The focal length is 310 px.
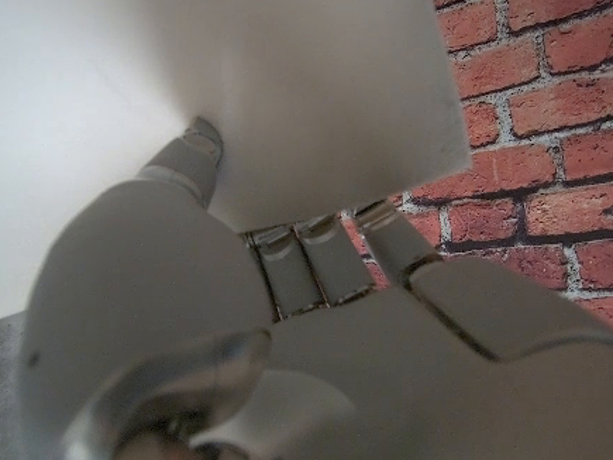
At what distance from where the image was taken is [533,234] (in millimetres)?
494

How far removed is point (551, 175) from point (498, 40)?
7.63 inches

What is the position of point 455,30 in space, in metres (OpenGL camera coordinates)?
(0.219, 0.276, -0.513)

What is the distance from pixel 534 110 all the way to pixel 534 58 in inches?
2.62

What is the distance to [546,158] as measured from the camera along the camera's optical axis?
1.608ft

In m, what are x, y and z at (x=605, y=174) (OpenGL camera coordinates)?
(0.384, 0.067, -0.476)

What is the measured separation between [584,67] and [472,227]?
0.23 meters

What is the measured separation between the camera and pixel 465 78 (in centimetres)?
51.1

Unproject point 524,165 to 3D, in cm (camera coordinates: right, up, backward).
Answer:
(30.2, 8.3, -49.6)

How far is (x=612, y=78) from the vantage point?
0.48 m

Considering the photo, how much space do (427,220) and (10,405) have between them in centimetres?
112.6

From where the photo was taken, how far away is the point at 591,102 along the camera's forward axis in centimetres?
48.1

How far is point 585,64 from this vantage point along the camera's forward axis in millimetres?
482

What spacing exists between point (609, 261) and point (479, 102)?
0.26 meters

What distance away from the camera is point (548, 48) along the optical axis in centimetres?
49.0

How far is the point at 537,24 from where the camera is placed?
1.615 feet

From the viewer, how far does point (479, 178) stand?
1.668ft
